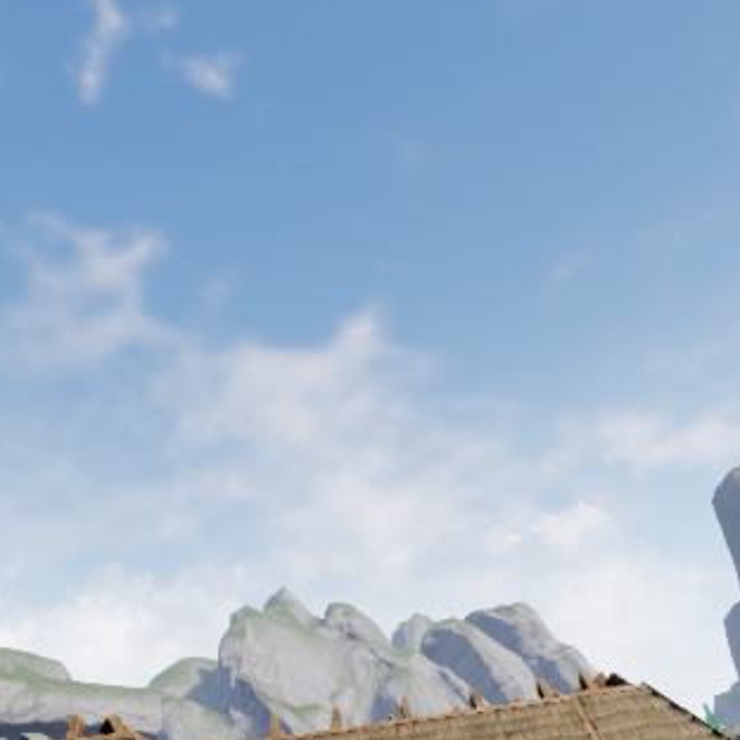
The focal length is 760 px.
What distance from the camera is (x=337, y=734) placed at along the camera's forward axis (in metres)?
12.9

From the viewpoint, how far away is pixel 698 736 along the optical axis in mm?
12814

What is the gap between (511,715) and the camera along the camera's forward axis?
43.5 ft

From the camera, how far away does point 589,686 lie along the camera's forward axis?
13983mm
